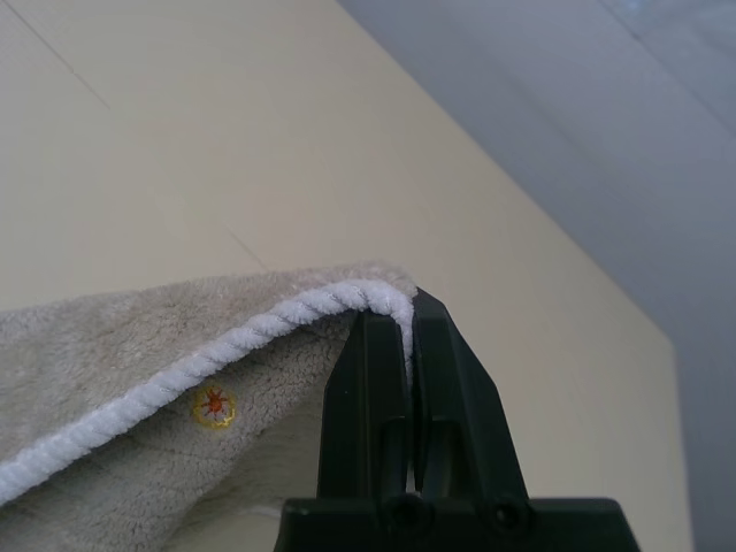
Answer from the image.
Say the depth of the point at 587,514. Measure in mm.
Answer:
61mm
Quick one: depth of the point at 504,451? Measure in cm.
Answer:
7.4cm
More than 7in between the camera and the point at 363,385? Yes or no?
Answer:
no
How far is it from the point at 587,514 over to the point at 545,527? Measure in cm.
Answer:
0.6cm
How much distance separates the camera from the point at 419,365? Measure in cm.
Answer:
9.3cm
